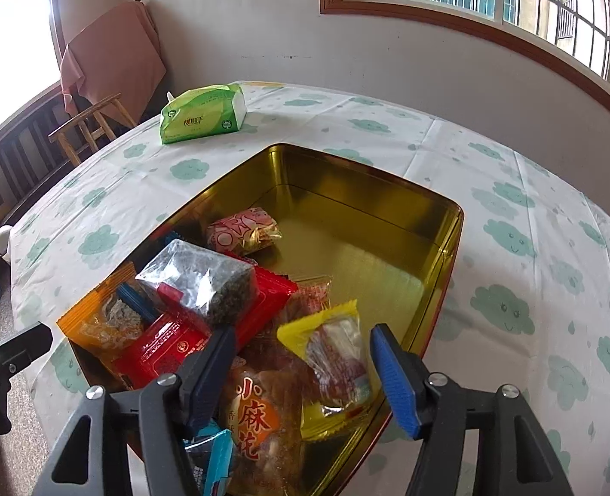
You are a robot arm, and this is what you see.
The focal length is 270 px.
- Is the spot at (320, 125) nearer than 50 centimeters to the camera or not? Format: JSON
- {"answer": true}
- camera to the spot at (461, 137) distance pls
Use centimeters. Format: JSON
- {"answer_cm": 36.1}
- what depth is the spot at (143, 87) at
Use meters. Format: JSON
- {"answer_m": 1.522}
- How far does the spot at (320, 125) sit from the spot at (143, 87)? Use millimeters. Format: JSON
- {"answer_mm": 2047}
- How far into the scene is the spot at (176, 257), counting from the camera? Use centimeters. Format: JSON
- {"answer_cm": 13.1}
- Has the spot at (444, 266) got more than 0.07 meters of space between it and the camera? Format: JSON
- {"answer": true}
